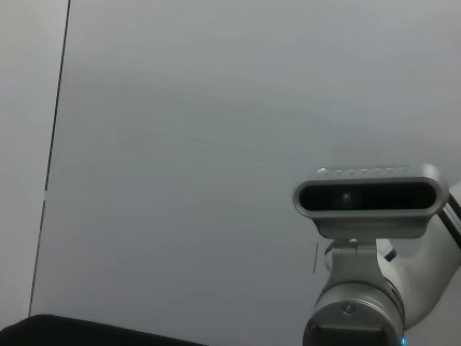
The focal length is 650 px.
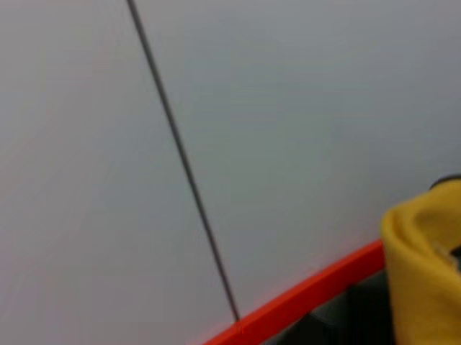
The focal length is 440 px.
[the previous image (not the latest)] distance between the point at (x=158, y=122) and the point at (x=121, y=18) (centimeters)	15
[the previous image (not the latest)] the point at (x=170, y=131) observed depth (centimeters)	89
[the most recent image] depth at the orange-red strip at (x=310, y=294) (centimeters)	47
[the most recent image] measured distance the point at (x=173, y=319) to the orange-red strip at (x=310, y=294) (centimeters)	15
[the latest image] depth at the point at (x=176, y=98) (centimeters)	37
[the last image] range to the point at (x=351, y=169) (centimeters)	47
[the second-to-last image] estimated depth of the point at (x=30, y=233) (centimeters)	86
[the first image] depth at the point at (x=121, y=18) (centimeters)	89
